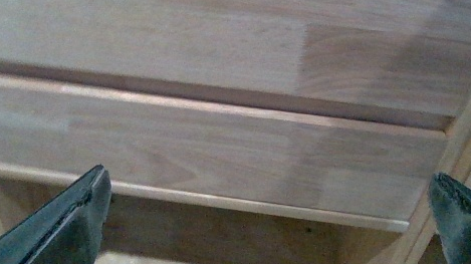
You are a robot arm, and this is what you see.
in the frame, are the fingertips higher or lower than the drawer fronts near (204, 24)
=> lower
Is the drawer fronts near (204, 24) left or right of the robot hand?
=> left
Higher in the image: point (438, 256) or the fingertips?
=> the fingertips
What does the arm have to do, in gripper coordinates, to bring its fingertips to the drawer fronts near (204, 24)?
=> 3.5cm left, 5.9cm down, 28.9cm forward
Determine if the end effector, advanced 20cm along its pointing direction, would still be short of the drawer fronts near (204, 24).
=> yes
